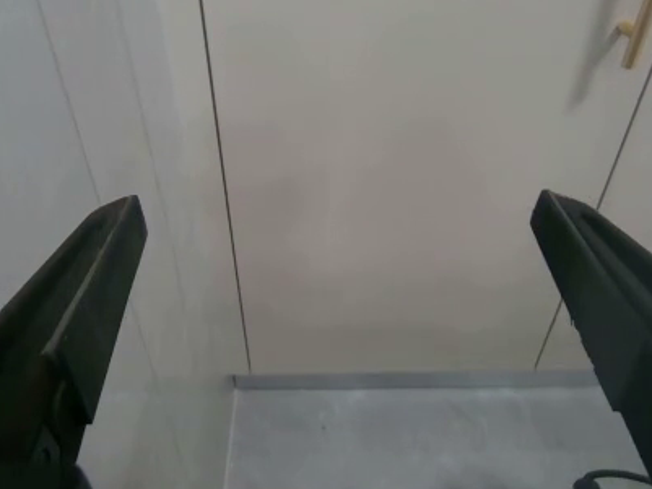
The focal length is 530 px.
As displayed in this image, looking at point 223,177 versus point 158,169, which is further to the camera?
point 223,177

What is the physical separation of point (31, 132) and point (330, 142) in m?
0.308

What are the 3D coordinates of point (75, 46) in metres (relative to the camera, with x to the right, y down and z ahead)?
(-0.120, -0.095, 0.245)

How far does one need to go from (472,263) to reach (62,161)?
0.466 meters

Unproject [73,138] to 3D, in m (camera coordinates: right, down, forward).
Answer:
(-0.121, -0.051, 0.247)

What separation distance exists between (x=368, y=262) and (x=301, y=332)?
0.133 meters

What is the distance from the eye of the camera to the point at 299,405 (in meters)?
0.782

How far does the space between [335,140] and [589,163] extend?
0.833ft

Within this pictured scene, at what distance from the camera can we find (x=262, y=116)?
1.517 feet

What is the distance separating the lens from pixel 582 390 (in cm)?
80.6

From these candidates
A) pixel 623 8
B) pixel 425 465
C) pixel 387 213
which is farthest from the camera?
pixel 425 465

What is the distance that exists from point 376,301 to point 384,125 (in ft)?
0.740

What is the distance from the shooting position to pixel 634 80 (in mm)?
477

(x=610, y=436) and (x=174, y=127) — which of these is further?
(x=610, y=436)

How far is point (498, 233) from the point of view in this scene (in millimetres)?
576

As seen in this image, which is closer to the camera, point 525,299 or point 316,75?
point 316,75

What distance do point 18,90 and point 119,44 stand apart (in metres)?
0.121

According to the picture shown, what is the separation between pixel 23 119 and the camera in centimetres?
20.2

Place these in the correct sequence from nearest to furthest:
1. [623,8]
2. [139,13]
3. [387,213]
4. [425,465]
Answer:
1. [139,13]
2. [623,8]
3. [387,213]
4. [425,465]

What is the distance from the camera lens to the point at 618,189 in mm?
551

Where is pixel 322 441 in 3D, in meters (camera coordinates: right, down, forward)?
(-0.005, 0.276, 0.748)

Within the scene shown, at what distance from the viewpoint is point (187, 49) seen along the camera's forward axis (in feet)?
1.366

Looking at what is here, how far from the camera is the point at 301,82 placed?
0.446m
